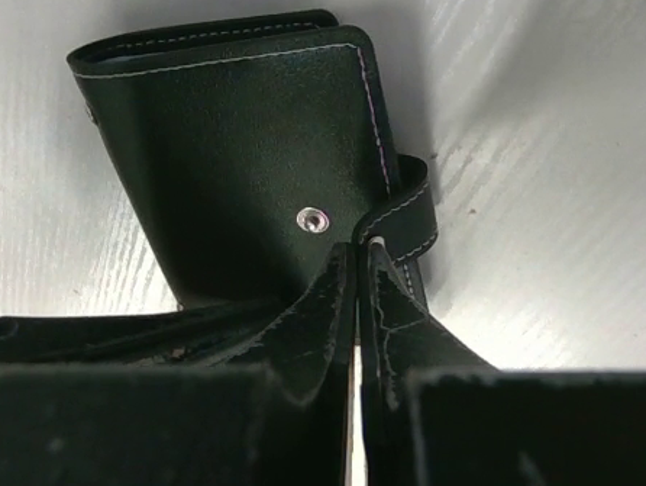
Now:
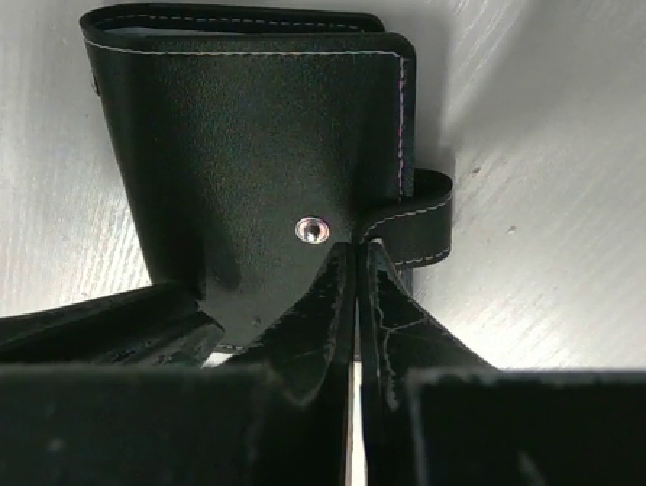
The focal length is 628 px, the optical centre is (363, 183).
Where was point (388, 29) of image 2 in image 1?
[342, 22]
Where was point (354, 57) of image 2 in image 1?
[310, 50]
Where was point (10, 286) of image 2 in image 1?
[6, 286]
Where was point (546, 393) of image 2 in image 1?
on the gripper
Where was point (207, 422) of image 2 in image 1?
on the gripper
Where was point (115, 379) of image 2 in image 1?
on the gripper
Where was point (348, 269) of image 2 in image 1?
on the gripper
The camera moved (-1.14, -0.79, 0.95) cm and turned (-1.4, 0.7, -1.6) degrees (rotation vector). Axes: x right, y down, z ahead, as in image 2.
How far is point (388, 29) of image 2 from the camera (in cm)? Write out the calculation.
Match in image 1: (342, 22)
Lens distortion: small
With the camera's turn undone = (342, 22) rotated by (1.4, -0.7, 1.6) degrees = (339, 5)
Parallax in x = 339 - 388 = -49 px
Pixels from centre = 339 - 363 = -24 px
Depth = (focal length × move right - pixels from centre × move ahead) / parallax = (628 × (-1.14) - (-24) × 0.95) / (-49) = (-715.92 - (-22.8)) / (-49) = -693.12 / (-49) = 14.1 cm
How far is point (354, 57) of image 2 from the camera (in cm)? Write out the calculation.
Match in image 1: (310, 50)
Lens distortion: small
With the camera's turn undone = (310, 50) rotated by (1.4, -0.7, 1.6) degrees = (306, 32)
Parallax in x = 306 - 354 = -48 px
Pixels from centre = 306 - 363 = -57 px
Depth = (focal length × move right - pixels from centre × move ahead) / parallax = (628 × (-1.14) - (-57) × 0.95) / (-48) = (-715.92 - (-54.15)) / (-48) = -661.77 / (-48) = 13.8 cm
